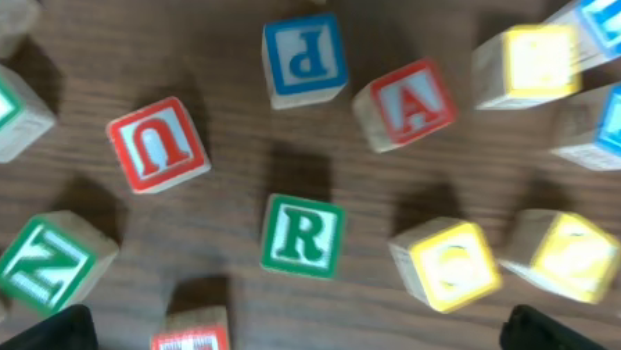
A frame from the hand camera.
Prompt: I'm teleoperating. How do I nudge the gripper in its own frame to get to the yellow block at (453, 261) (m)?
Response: Right 0.066 m, down 0.043 m, forward 0.080 m

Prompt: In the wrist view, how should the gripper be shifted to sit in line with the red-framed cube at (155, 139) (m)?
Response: Left 0.054 m, up 0.006 m

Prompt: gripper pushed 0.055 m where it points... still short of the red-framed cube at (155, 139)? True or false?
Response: True

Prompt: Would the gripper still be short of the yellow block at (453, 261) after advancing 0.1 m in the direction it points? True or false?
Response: False

